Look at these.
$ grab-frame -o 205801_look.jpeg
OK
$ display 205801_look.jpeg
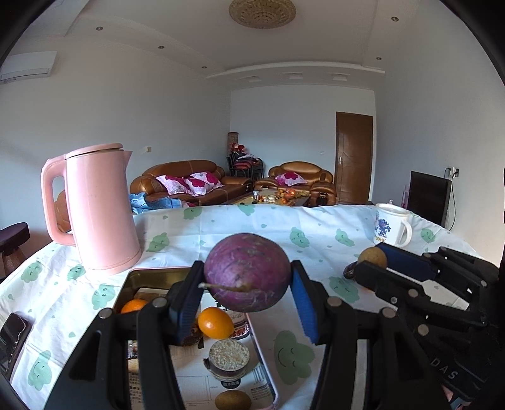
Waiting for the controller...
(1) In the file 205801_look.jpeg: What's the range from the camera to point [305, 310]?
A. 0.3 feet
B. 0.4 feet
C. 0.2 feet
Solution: A
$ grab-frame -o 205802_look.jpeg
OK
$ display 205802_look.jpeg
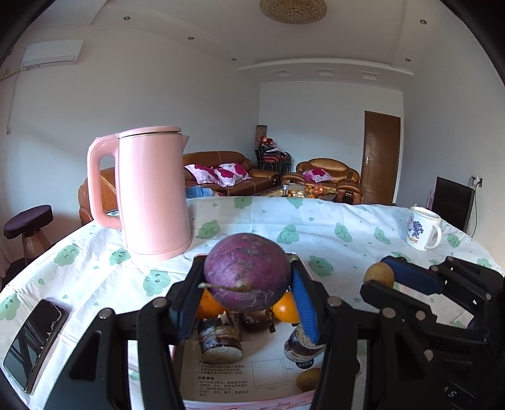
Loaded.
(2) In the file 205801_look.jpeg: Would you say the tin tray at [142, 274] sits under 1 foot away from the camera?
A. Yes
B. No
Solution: A
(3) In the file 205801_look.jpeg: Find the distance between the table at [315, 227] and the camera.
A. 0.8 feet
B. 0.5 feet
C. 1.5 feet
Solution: C
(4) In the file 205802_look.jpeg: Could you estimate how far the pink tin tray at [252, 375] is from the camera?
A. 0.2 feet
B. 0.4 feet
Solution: B
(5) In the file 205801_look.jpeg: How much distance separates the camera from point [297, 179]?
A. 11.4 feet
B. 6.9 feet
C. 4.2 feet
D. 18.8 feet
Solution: A
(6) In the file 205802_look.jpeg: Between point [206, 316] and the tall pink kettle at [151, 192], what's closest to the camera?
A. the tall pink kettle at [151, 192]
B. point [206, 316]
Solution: B
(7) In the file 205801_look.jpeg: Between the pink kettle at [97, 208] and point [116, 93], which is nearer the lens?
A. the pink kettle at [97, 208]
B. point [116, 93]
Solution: A
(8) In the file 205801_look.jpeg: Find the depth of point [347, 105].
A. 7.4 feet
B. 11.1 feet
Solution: B
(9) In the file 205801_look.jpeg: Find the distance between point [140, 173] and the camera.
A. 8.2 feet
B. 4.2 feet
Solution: A
